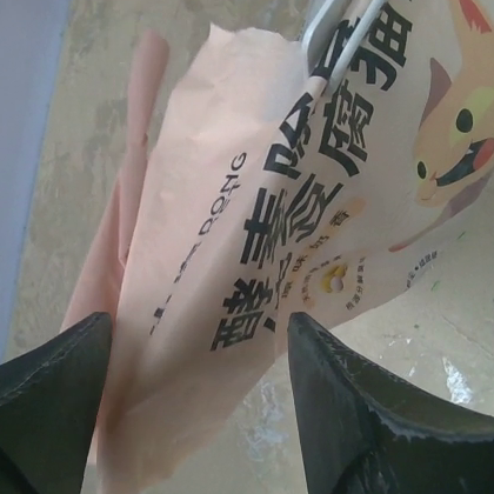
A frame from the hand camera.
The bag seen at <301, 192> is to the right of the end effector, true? Yes
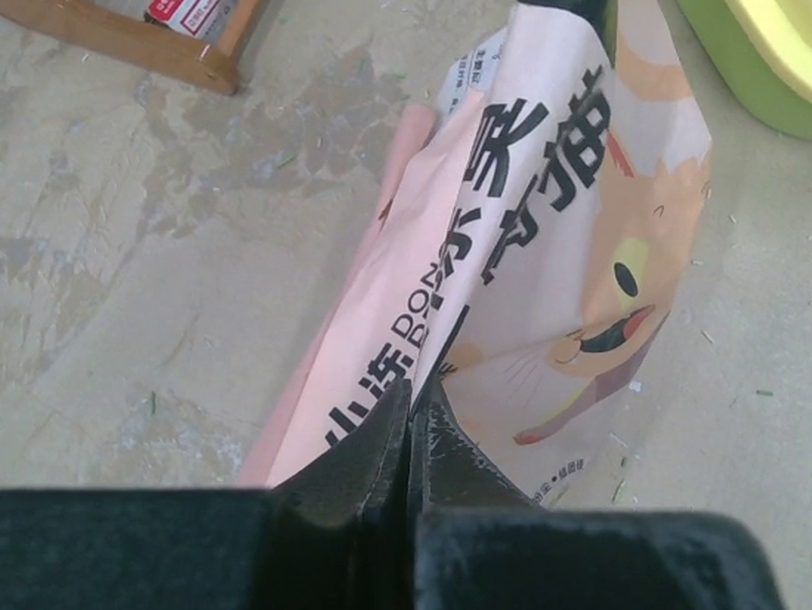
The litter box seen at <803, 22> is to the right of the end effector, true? Yes
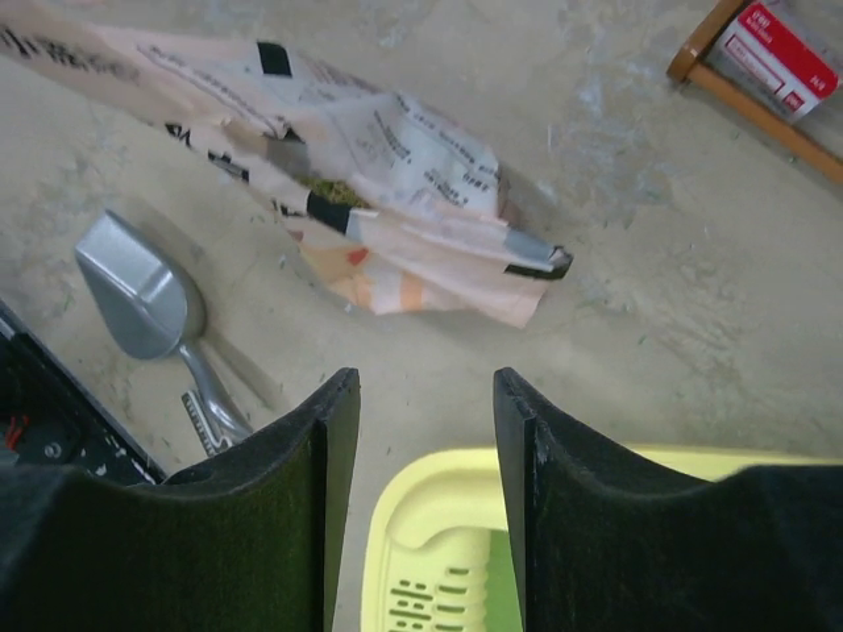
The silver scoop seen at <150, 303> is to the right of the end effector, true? No
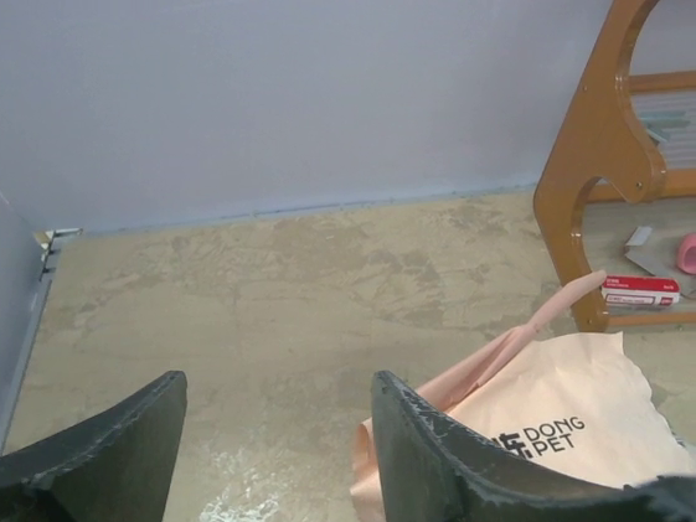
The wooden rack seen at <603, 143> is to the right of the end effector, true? Yes
